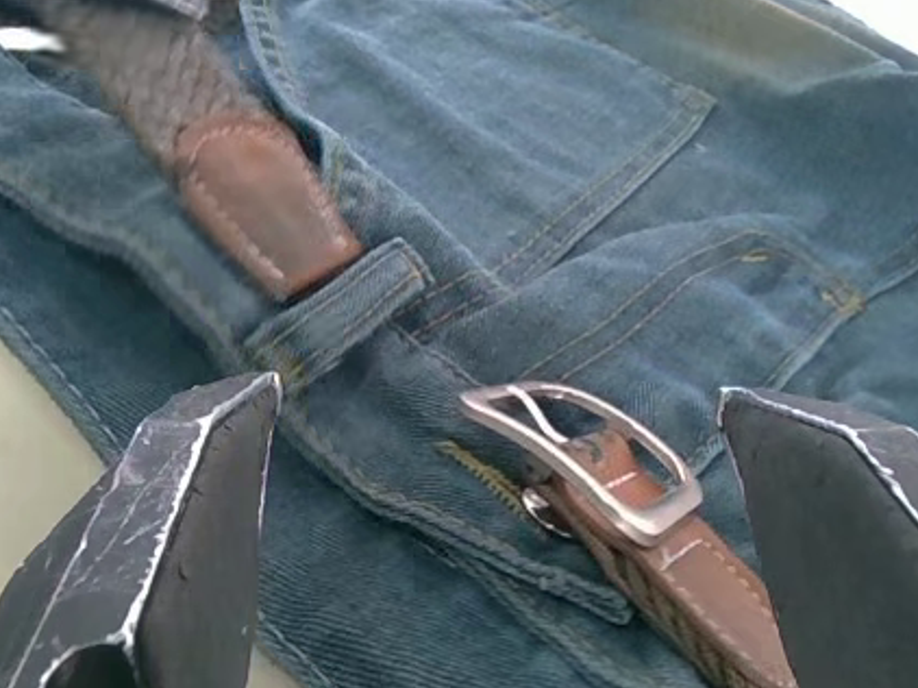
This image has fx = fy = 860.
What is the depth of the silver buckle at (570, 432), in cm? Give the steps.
Real span ~ 4.3 cm
Edge pixels: (508, 384), (683, 518)
Apparent span = sqrt((683 - 508)**2 + (518 - 384)**2) = 220 px
Distance = focal length * real span / apparent span = 860 * 4.3 / 220 = 16.8 cm
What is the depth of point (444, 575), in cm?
15.0
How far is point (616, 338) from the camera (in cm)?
20.8
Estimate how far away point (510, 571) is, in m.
0.150
